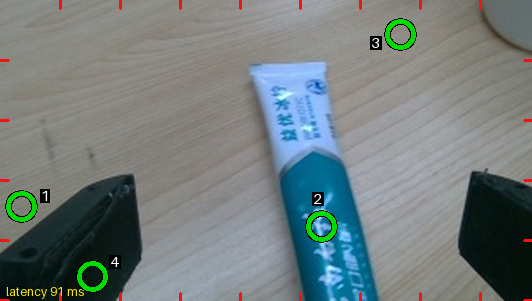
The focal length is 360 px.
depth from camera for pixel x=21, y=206 Depth: 18.9 cm.
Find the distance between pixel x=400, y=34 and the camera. About 24.0 cm from the camera.
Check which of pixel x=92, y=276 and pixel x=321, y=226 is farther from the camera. My answer is pixel x=321, y=226.
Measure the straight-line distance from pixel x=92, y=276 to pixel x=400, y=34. About 23.2 cm apart.
